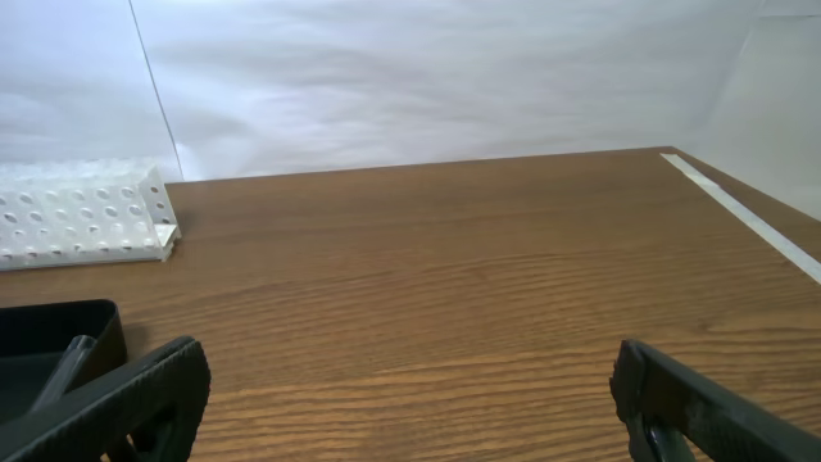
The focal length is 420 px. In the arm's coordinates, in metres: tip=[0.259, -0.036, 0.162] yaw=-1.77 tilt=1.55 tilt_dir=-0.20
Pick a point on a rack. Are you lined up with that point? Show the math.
Rack: pixel (81, 213)
Where the gripper would land, going straight down: below the picture
Gap right in the picture: about -0.328 m
Gap up in the picture: about 0.289 m
Picture right, in the arm's axes = (cos(yaw), sin(yaw)) = (cos(-1.77), sin(-1.77)) = (-0.198, -0.980)
Picture up, in the arm's axes = (-sin(yaw), cos(yaw)) = (0.980, -0.198)
Move = gap right * picture right + gap up * picture up = -0.328 * (-0.198, -0.980) + 0.289 * (0.980, -0.198) = (0.348, 0.264) m
Target = tip + move = (0.259, -0.036) + (0.348, 0.264) = (0.607, 0.228) m
Length of the move = sqrt(0.348^2 + 0.264^2) = 0.437 m
Lined up (within 0.02 m)? 0.437 >= 0.02, so no
